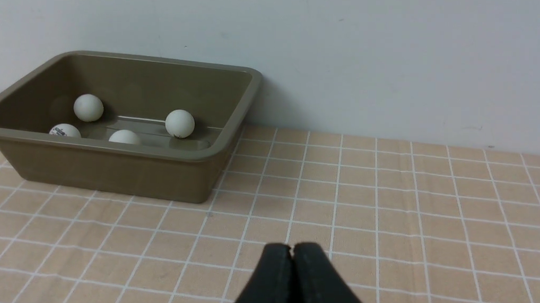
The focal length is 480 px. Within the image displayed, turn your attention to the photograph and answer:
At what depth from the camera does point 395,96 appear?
650mm

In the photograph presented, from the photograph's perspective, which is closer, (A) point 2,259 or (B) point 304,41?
(A) point 2,259

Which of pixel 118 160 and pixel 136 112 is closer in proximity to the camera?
pixel 118 160

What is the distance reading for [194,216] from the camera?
55.1 cm

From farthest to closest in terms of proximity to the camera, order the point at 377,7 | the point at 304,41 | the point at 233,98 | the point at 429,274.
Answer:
the point at 233,98, the point at 304,41, the point at 377,7, the point at 429,274

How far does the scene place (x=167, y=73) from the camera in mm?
680

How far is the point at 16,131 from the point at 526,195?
594mm

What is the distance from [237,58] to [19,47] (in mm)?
336

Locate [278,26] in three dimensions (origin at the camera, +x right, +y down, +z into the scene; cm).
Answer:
(1.1, -16.4, 62.9)

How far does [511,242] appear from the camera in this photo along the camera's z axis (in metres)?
0.517

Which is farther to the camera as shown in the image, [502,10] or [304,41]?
[304,41]

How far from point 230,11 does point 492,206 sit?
40.6 centimetres

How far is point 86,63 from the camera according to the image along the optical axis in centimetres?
69.7

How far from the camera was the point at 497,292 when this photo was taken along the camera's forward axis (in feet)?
1.518

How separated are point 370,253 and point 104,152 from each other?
0.994 ft

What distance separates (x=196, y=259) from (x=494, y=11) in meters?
0.442

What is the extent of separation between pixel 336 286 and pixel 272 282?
0.48 inches

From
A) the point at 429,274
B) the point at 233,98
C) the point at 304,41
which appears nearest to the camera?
the point at 429,274

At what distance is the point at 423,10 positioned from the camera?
22.82 inches

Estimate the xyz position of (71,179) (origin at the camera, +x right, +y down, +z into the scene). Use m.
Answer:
(-0.237, 0.034, 0.580)

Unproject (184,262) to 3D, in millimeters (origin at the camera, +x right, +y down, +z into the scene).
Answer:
(-87, 114, 493)

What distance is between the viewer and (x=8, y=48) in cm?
73.6

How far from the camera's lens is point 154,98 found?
27.70 inches
